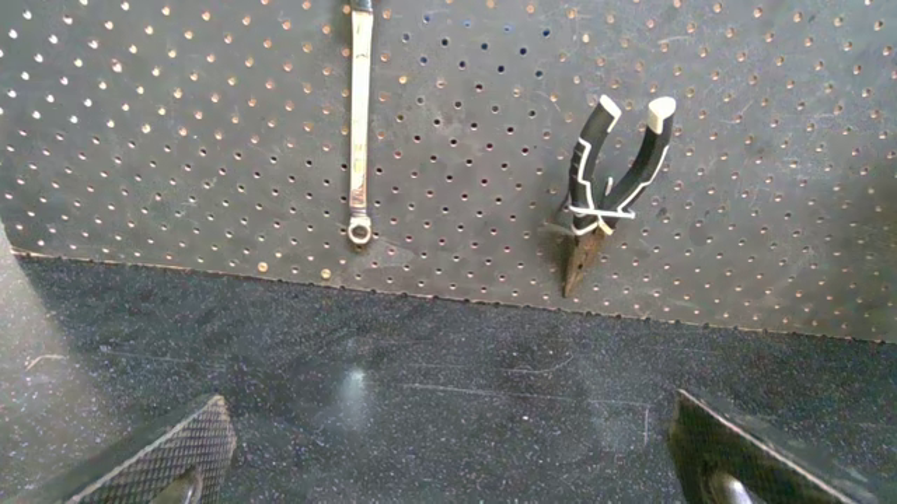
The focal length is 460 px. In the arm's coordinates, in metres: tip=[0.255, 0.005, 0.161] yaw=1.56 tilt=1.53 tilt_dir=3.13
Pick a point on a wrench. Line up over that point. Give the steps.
Wrench: pixel (359, 126)
Going straight down, the gripper lands: below the picture
Offset right in the picture ≈ -0.073 m
Offset up in the picture ≈ 0.250 m
Picture right, in the arm's axes = (cos(yaw), sin(yaw)) = (cos(1.56), sin(1.56)) = (0.011, 1.000)
Picture up, in the arm's axes = (-sin(yaw), cos(yaw)) = (-1.000, 0.011)
Move = offset right × picture right + offset up × picture up = -0.073 × (0.011, 1.000) + 0.250 × (-1.000, 0.011) = (-0.251, -0.070) m
New position = tip + move = (0.255, 0.005) + (-0.251, -0.070) = (0.004, -0.065) m
Length of the move = √((-0.251)² + (-0.070)²) = 0.261 m
Lined up before moving (within 0.02 m)? 0.261 ≥ 0.02, so no
